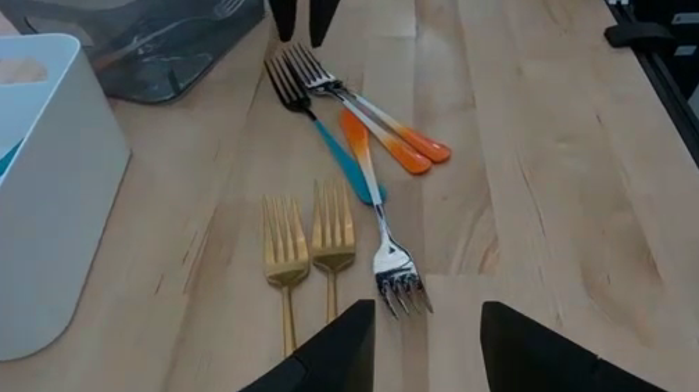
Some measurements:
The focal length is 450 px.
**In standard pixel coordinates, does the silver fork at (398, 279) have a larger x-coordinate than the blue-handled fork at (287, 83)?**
yes

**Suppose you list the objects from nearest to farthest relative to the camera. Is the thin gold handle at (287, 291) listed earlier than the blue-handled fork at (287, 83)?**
yes

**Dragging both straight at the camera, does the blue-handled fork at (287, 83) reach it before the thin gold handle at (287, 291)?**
no

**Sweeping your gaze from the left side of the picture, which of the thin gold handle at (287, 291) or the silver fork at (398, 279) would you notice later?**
the silver fork

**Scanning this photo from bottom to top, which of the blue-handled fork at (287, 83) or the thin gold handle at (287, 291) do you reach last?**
the blue-handled fork

